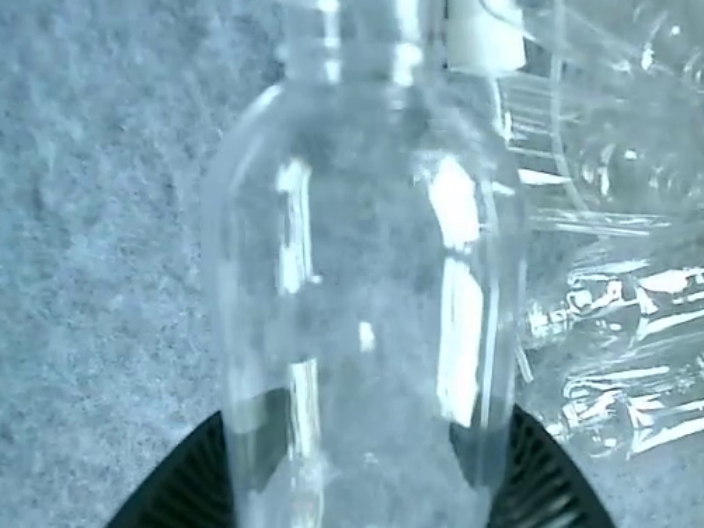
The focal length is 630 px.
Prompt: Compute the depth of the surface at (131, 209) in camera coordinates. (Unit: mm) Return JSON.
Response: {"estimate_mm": 180}

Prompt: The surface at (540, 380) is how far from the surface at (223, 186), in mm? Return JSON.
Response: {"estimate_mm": 139}

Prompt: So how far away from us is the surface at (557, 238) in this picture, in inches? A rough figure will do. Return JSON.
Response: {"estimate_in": 9}

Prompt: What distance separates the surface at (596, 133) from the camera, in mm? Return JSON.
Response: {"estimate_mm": 218}

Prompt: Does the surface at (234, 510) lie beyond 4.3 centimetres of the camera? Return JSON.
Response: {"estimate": true}

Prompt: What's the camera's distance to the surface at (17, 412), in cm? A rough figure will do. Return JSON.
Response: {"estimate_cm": 18}

